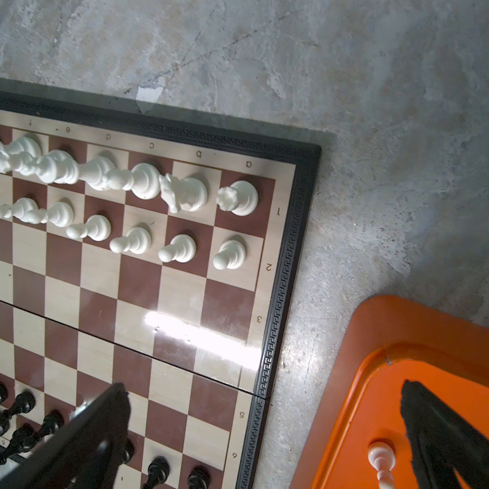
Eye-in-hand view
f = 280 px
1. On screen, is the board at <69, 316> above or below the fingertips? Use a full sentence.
The board at <69, 316> appears above the fingertips in the camera image.
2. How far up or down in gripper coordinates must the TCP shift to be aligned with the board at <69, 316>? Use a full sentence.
The TCP, moving up or down in the tool frame to center on the board at <69, 316>, needs to go 0.050 meters down.
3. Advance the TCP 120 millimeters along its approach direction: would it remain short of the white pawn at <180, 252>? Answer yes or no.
no
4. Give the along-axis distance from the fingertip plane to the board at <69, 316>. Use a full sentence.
The forward offset of the board at <69, 316> from the gripper's fingertips along the approach axis is 0.096 meters.
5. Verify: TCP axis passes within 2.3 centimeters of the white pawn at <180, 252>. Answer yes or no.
no
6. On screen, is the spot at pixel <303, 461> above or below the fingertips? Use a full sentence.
In the shot, the spot at pixel <303, 461> is below the fingertips.
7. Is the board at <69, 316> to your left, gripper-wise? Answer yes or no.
yes
